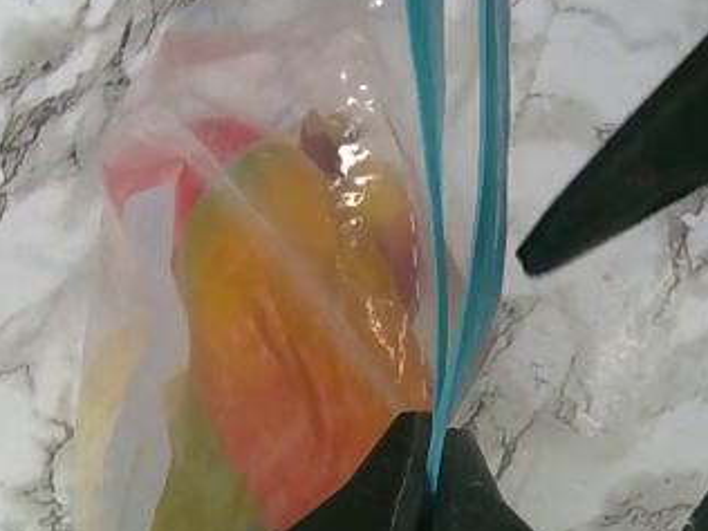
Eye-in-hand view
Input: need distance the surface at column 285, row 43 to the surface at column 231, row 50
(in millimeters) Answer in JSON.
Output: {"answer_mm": 21}
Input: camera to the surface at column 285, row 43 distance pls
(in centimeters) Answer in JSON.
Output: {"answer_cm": 36.9}
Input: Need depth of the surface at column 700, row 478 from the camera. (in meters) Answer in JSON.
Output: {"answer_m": 0.348}
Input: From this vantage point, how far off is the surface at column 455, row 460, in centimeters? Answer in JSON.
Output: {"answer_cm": 11.9}
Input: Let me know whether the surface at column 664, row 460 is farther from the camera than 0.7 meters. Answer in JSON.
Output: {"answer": false}
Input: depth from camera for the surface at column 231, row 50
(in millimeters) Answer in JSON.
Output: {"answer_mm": 367}
